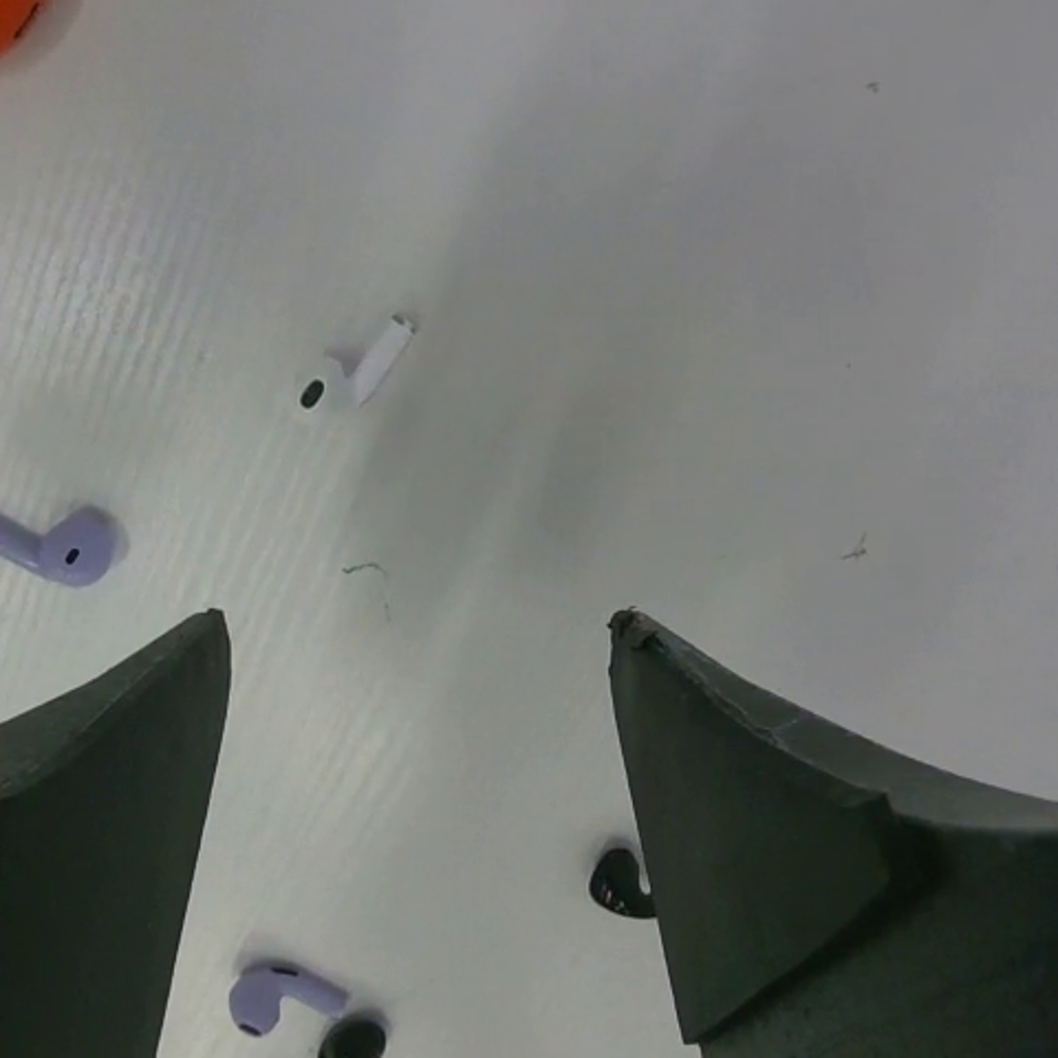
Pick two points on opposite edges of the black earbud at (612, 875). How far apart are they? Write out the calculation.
Real span ~ 1.7 cm
Edge pixels: (604, 853), (628, 915)
Apparent span = sqrt((628 - 604)**2 + (915 - 853)**2) = 66 px
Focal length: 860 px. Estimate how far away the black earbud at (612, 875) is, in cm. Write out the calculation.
Distance from the camera = focal length * real span / apparent span = 860 * 1.7 / 66 = 22.2 cm
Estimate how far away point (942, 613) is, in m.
0.224
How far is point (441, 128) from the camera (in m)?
0.183
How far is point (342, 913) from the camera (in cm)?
23.9
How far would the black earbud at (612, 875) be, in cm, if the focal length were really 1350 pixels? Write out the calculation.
Distance from the camera = focal length * real span / apparent span = 1350 * 1.7 / 66 = 34.8 cm
